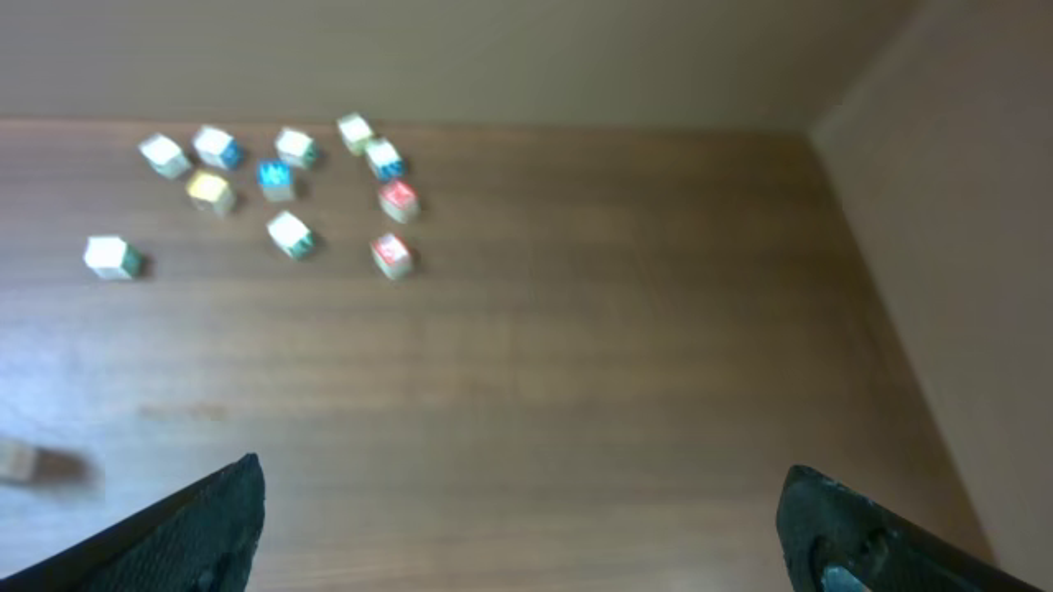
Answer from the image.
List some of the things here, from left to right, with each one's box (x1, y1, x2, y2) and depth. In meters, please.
1. small white box: [84, 235, 143, 280]; 0.548 m
2. small white box: [138, 133, 193, 179]; 0.614 m
3. small white box: [186, 171, 237, 217]; 0.599 m
4. small white box: [193, 125, 244, 169]; 0.627 m
5. small blue white box: [258, 160, 296, 202]; 0.616 m
6. small white box: [268, 210, 316, 260]; 0.589 m
7. small white box: [275, 128, 318, 169]; 0.641 m
8. small white box: [337, 113, 373, 156]; 0.668 m
9. small white box: [365, 138, 405, 183]; 0.653 m
10. small red white box: [372, 234, 413, 280]; 0.593 m
11. small red white box: [378, 181, 420, 224]; 0.628 m

